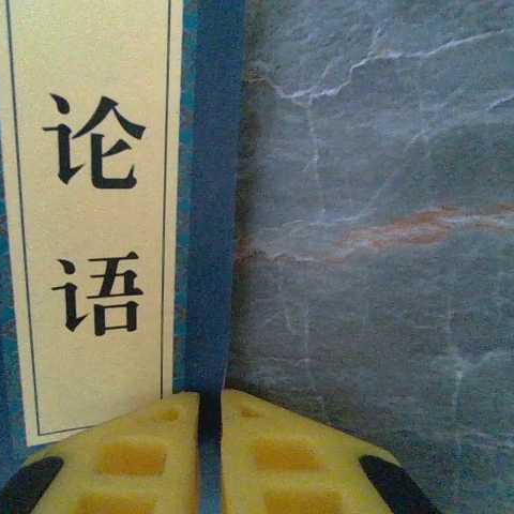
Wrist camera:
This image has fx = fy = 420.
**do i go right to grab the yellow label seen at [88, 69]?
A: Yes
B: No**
B: No

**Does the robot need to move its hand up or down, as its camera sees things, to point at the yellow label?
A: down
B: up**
B: up

